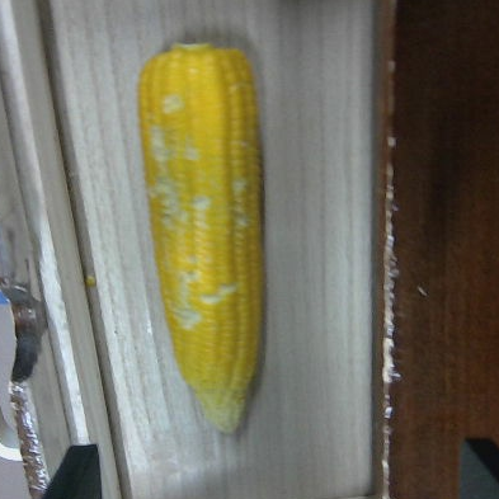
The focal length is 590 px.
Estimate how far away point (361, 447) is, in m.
0.322
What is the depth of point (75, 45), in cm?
25.6
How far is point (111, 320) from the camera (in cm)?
29.7
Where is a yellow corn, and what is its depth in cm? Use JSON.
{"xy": [196, 88], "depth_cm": 22.8}
